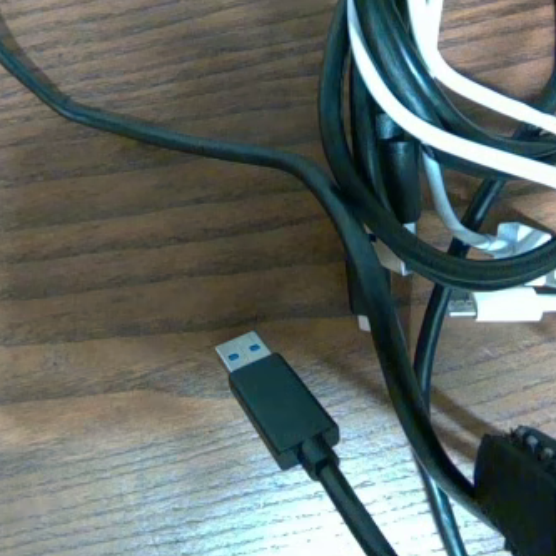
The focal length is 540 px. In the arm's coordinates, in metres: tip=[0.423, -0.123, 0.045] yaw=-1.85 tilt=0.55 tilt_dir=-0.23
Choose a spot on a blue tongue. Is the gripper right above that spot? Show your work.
Blue tongue: at (234, 356)
Going straight down, the gripper lands at: (236, 410)
Gap right in the image ≈ -0.001 m
Gap up in the image ≈ 0.014 m
Image right, in the arm's axes = (cos(yaw), sin(yaw)) = (cos(-1.85), sin(-1.85)) = (-0.276, -0.961)
Image up, in the arm's axes = (-sin(yaw), cos(yaw)) = (0.961, -0.276)
Move = gap right × image right + gap up × image up = -0.001 × (-0.276, -0.961) + 0.014 × (0.961, -0.276) = (0.014, -0.003) m
Target = tip + move = (0.423, -0.123) + (0.014, -0.003) = (0.437, -0.126) m
Distance to move = √(0.014² + (-0.003)²) = 0.014 m
Lined up (within 0.02 m)? 0.014 < 0.02, so yes
